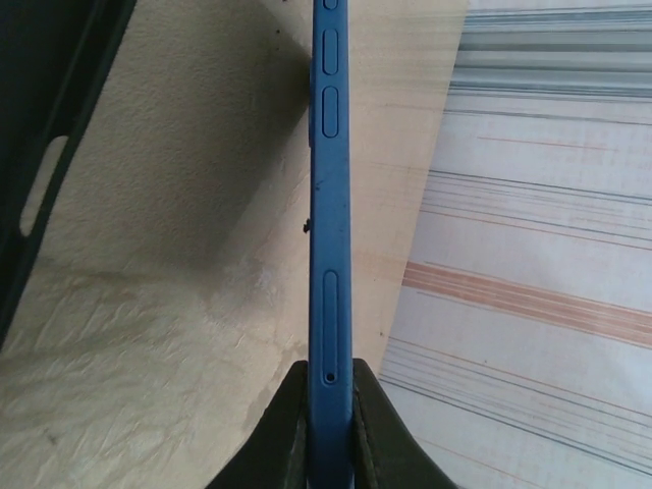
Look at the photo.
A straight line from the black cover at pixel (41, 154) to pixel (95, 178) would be 1.3cm long.
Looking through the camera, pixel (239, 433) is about 15.9cm away.
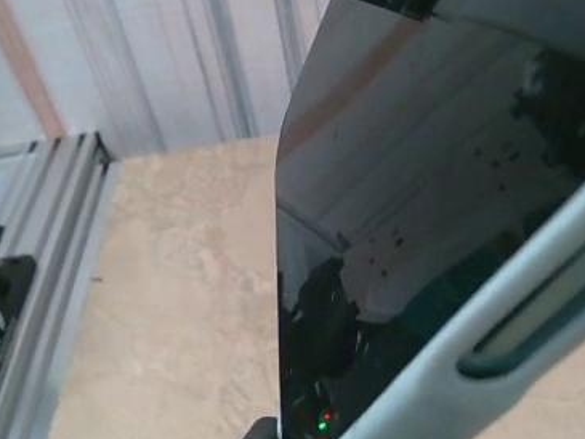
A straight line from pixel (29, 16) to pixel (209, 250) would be 33.3cm long.
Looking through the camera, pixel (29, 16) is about 68.3cm away.
